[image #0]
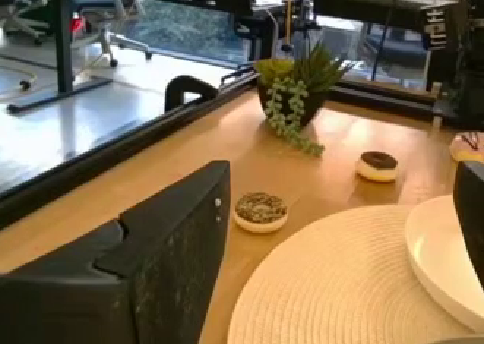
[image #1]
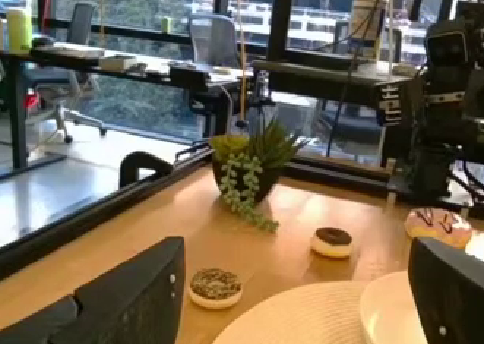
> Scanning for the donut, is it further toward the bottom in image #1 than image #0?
yes
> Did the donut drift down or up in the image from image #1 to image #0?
up
